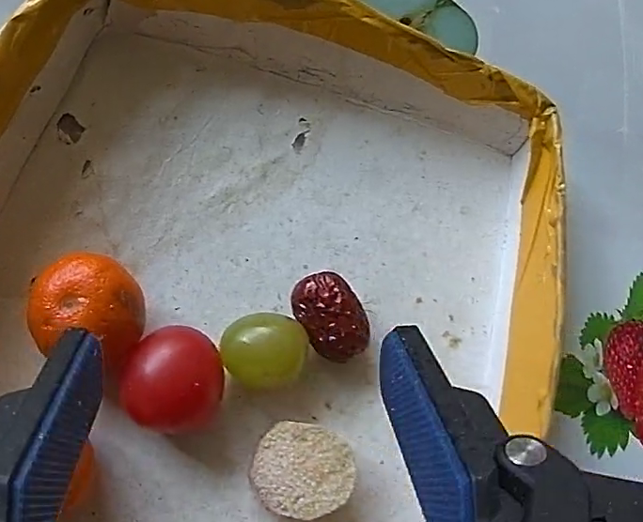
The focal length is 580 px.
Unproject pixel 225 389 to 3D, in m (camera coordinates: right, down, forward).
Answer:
(-0.030, 0.042, 0.182)

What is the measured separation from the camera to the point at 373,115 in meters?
0.223

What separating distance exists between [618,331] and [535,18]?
0.476 feet

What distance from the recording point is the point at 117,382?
0.173 m

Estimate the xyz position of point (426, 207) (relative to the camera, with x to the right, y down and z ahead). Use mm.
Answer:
(40, -19, 216)

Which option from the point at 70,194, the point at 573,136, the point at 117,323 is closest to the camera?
the point at 117,323

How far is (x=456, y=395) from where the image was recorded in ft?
0.321

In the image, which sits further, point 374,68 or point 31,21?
point 374,68

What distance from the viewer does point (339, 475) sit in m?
0.164

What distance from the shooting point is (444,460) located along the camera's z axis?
8.5 cm

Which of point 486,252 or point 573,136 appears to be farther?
point 573,136

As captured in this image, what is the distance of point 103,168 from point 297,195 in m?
0.070

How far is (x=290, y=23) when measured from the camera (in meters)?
0.200

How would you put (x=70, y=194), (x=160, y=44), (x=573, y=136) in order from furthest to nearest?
(x=573, y=136), (x=160, y=44), (x=70, y=194)

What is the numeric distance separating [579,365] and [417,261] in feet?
0.267

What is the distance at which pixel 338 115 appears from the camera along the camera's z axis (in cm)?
22.0

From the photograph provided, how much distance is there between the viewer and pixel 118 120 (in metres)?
0.199

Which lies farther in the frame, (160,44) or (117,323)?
(160,44)

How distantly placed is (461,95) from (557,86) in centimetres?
6.3

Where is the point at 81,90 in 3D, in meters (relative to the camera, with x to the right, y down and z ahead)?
(-0.090, -0.064, 0.198)

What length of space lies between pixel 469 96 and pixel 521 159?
0.034 meters

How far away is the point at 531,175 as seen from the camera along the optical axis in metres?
0.206

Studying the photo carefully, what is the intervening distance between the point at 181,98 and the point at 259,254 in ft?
0.221
